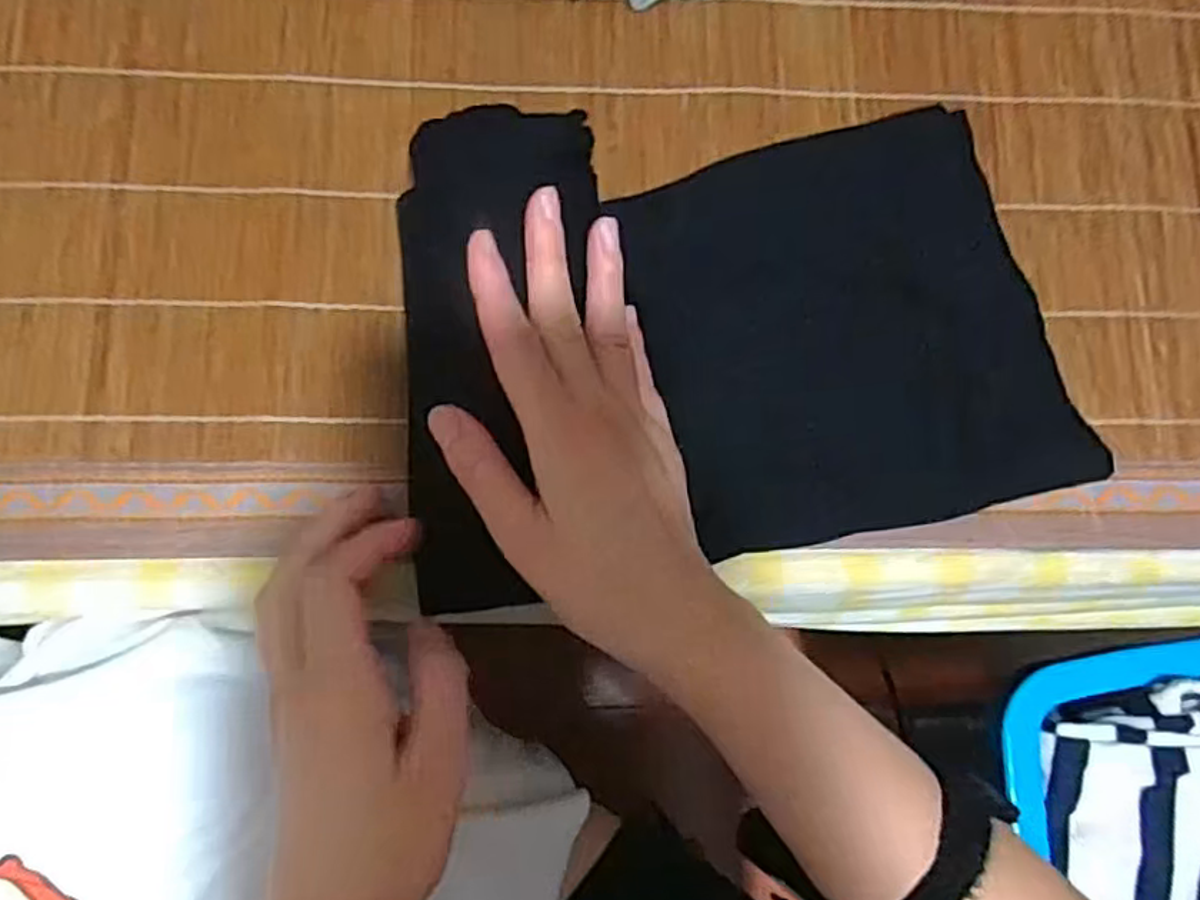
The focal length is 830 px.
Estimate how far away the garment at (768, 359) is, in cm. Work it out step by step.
Opposite edges: (408, 453), (1111, 453)
Physical size ≈ 30.2 cm
Size in pixels = 1111 - 408 = 703 px
Depth = focal length * physical size / size in pixels = 830 * 30.2 / 703 = 35.7 cm
